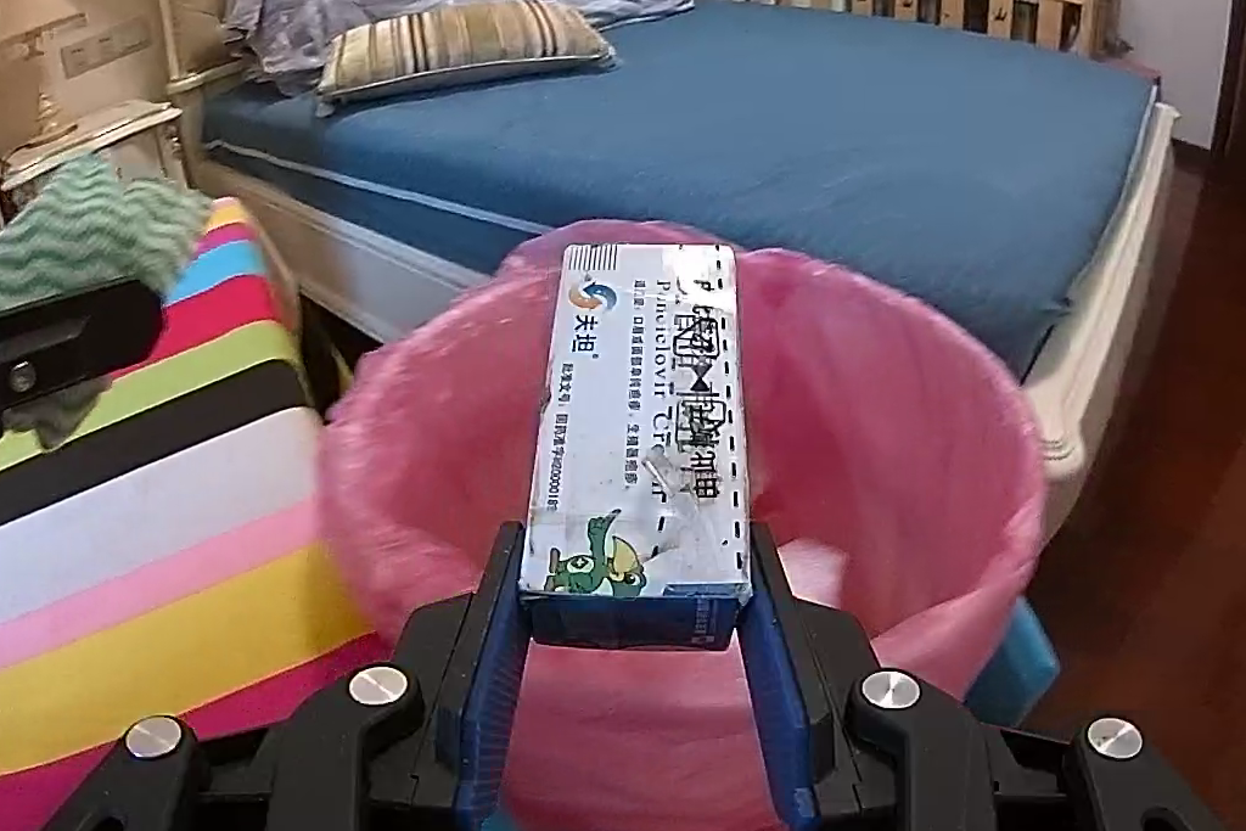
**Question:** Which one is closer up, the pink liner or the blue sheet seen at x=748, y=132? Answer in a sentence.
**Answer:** The pink liner is closer.

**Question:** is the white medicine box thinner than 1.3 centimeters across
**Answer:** No

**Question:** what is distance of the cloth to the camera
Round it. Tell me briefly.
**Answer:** Looks like 12 centimeters.

